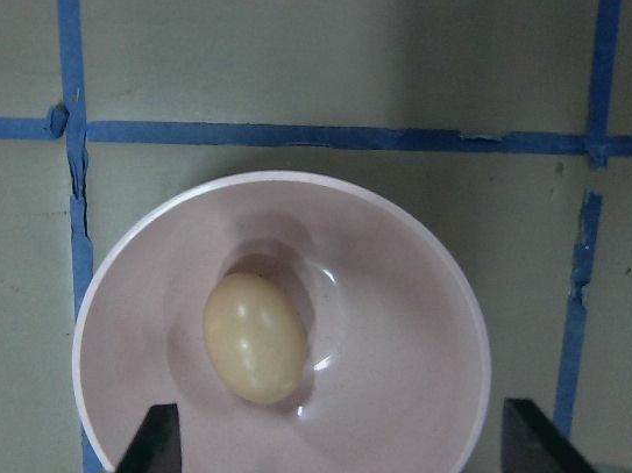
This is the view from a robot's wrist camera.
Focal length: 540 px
- How far is the egg from me, looking through this camera in cm?
- 22.3 centimetres
- Before the grasp: does the egg fit within a 1.8 centimetres grip aperture?
- no
- How far is the egg near <254, 332> from the pink bowl near <381, 422> in cm?
- 6.9 centimetres
- What's the camera depth reading for the pink bowl in cm?
- 23.3 centimetres
